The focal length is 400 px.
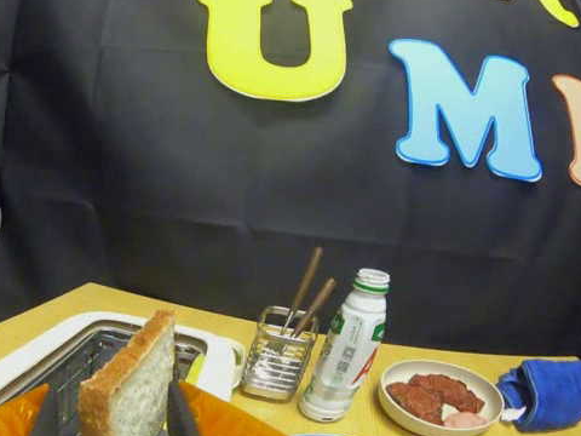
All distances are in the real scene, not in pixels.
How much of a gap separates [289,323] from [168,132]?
0.471 m

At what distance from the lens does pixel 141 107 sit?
72.0 cm

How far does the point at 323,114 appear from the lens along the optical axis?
29.79 inches

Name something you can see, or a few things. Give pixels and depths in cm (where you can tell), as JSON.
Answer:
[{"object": "green cap", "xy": [373, 281], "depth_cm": 41.5}, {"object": "blue cloth", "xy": [550, 394]}]

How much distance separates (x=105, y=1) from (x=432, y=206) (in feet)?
2.800

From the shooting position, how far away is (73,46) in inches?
27.41

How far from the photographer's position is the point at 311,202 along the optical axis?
75.5 cm

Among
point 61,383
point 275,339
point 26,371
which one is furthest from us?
point 275,339

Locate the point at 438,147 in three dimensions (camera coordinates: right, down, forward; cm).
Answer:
(32.0, -15.8, 76.8)

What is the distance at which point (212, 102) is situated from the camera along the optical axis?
737mm

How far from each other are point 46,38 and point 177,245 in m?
0.617

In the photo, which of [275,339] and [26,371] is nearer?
[26,371]

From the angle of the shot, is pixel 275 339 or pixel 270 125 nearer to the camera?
pixel 275 339

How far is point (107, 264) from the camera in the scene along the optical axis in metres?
0.745

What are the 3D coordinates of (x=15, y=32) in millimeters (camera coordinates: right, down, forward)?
(-584, -533, 675)

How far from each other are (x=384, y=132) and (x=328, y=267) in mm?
314

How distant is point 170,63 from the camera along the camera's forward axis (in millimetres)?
728

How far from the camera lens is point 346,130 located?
0.759m
